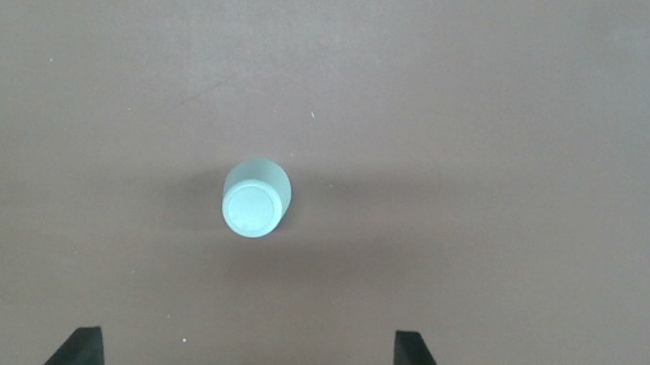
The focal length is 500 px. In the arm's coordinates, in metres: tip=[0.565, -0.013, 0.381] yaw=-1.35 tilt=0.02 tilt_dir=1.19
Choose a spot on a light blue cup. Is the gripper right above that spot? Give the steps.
Light blue cup: at (256, 185)
Where the gripper would land: (276, 192)
Gap right in the picture ≈ -0.018 m
Gap up in the picture ≈ 0.006 m
Picture right, in the arm's axes = (cos(yaw), sin(yaw)) = (cos(-1.35), sin(-1.35)) = (0.219, -0.976)
Picture up, in the arm's axes = (-sin(yaw), cos(yaw)) = (0.976, 0.219)
Move = gap right × picture right + gap up × picture up = -0.018 × (0.219, -0.976) + 0.006 × (0.976, 0.219) = (0.002, 0.019) m
Goal = tip + move = (0.565, -0.013) + (0.002, 0.019) = (0.567, 0.006) m
Length of the move = √(0.002² + 0.019²) = 0.019 m
Lined up (within 0.02 m)? 0.019 < 0.02, so yes
